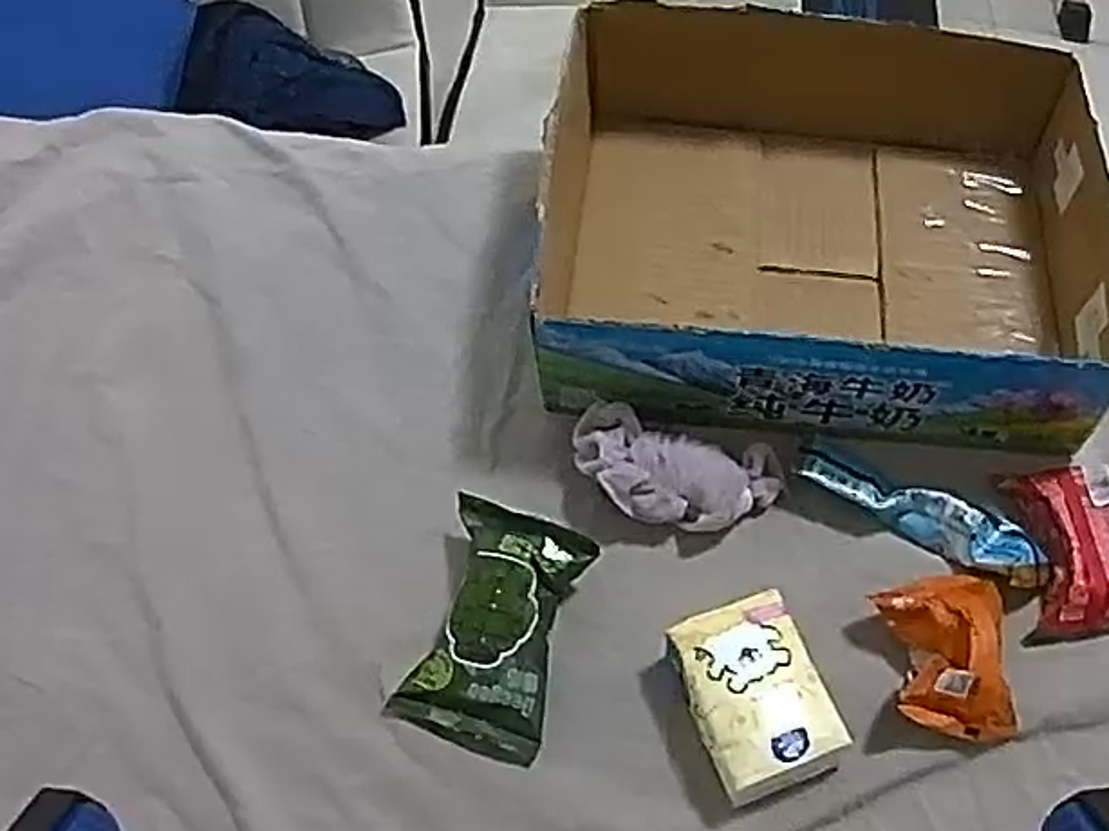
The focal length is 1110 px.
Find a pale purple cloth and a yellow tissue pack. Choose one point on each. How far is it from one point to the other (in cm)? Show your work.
Pale purple cloth: pixel (676, 474), depth ≈ 57.5 cm
Yellow tissue pack: pixel (757, 705), depth ≈ 51.3 cm
Difference in the image plane ≈ 11.4 cm
Depth difference = 57.5 - 51.3 = 6.2 cm
Total distance = √(difference in the image plane² + depth difference²) = √(11.4² + 6.2²) = 13.0 cm
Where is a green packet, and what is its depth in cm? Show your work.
Position in the image: (493, 625)
Opposite edges: (456, 744), (537, 518)
Size in pixels = √((537 - 456)² + (744 - 518)²) = 240 px
True size ≈ 12.0 cm
Depth = focal length × true size / size in pixels = 1110 × 12.0 / 240 = 55.5 cm
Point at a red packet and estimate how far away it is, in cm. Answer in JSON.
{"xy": [1086, 550], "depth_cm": 55.6}
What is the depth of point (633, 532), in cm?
59.2
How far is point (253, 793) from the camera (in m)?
0.522
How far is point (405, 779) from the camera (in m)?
0.528
